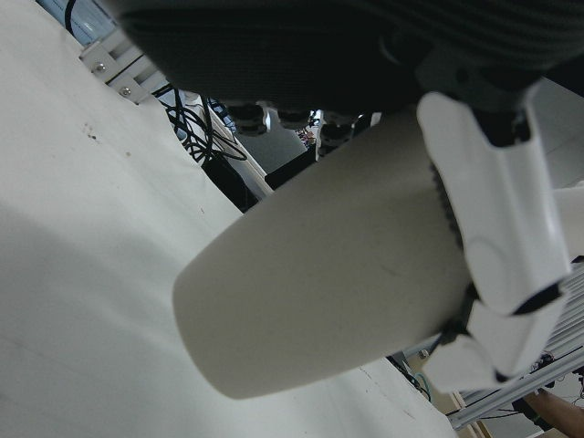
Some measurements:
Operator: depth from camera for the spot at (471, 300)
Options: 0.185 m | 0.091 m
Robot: 0.091 m
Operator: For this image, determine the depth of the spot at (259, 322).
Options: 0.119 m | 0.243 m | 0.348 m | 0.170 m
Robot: 0.119 m
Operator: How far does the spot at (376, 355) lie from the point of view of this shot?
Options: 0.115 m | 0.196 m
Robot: 0.115 m
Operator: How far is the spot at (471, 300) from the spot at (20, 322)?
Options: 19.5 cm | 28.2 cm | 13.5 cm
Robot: 19.5 cm
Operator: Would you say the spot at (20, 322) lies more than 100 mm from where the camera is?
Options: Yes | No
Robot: Yes
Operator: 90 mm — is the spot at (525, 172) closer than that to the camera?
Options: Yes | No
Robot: Yes
